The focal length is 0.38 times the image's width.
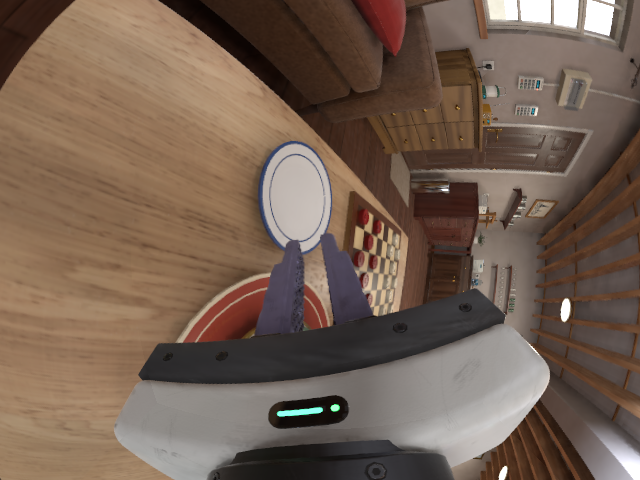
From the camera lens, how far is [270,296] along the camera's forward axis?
12.2cm

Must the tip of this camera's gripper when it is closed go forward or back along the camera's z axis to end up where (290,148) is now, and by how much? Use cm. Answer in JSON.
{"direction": "forward", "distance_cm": 6.5}

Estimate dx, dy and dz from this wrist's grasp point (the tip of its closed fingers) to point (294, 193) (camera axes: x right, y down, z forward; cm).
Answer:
(-2.5, -6.6, 8.4)

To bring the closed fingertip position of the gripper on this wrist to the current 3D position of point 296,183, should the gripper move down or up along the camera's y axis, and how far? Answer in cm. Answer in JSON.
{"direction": "up", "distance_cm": 7.9}

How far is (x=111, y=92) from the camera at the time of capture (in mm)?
109

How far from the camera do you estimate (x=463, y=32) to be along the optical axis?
86.9 centimetres

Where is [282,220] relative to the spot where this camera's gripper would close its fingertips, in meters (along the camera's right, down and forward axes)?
(-0.037, -0.031, 0.068)

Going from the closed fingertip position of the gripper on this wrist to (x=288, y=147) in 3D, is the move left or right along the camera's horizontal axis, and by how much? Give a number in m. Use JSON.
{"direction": "left", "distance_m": 0.030}

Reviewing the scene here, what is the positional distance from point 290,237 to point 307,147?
120 millimetres

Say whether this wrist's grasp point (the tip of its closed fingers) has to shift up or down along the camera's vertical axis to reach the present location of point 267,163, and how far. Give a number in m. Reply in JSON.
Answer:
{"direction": "up", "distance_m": 0.089}

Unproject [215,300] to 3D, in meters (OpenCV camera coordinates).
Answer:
(-0.091, 0.052, 0.191)

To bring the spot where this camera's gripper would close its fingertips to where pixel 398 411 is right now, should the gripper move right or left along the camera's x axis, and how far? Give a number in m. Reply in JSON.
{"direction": "right", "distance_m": 0.024}

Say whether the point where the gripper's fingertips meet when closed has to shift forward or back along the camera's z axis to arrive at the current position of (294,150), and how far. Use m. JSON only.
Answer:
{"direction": "forward", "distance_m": 0.072}

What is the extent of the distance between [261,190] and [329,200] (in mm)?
135

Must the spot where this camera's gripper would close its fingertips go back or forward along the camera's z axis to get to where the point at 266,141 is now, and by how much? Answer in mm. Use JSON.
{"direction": "forward", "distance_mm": 48}

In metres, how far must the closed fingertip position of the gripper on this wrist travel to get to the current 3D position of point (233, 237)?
0.083

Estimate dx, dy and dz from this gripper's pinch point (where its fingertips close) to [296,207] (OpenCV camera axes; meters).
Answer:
(-0.022, -0.049, 0.089)

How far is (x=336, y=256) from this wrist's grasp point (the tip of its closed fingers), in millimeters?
57

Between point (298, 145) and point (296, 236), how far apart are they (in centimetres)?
11.4

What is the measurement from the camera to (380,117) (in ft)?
4.896
